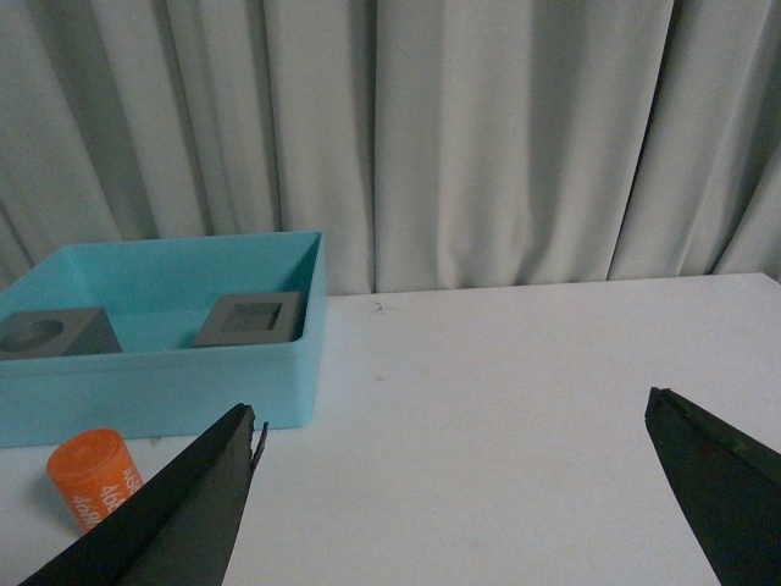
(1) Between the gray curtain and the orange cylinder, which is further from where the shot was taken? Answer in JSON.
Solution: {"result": "gray curtain"}
